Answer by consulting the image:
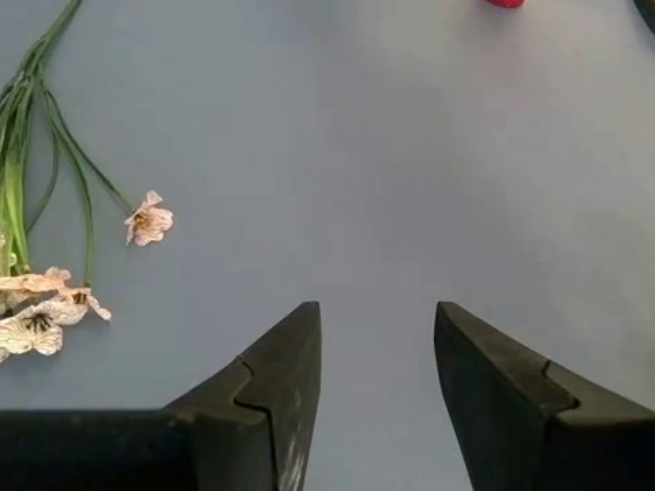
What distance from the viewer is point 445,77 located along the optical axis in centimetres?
37.7

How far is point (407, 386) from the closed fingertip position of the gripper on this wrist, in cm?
12.8

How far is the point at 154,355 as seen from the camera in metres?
0.215

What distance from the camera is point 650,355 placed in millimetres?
252

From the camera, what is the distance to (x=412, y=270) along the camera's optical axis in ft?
0.861

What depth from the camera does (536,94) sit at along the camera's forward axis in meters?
0.382

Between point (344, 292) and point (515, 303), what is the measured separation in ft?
0.338

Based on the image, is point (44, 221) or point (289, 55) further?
point (289, 55)

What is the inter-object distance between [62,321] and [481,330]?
0.644 feet

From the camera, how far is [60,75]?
1.024 ft

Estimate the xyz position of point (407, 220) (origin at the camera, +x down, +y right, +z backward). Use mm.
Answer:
(-16, 52, -283)

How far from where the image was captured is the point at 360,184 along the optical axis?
0.967 ft

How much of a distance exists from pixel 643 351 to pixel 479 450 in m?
0.238

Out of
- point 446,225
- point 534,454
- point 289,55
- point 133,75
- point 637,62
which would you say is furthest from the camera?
point 637,62

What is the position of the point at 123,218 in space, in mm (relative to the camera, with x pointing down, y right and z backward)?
(-15, -116, -255)

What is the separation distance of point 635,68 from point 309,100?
1.124 ft

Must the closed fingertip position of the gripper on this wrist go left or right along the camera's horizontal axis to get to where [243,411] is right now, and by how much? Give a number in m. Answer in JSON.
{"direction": "left", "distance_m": 0.025}

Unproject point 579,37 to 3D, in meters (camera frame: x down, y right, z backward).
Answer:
(-0.216, 0.261, -0.448)

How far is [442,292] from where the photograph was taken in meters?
0.257

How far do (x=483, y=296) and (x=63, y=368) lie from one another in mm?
224

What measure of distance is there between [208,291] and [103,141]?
0.130 m

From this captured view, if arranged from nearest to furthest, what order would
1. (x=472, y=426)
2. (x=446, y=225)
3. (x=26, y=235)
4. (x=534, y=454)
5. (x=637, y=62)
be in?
(x=534, y=454)
(x=472, y=426)
(x=26, y=235)
(x=446, y=225)
(x=637, y=62)

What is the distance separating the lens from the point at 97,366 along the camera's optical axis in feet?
0.686

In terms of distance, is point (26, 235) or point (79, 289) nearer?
point (79, 289)

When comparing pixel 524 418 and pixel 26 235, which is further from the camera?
pixel 26 235

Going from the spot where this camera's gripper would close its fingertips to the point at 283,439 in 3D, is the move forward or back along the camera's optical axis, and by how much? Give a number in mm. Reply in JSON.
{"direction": "back", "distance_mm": 44}

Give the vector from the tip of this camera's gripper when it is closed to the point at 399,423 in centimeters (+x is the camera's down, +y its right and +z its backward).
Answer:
(6.7, 2.1, -10.4)
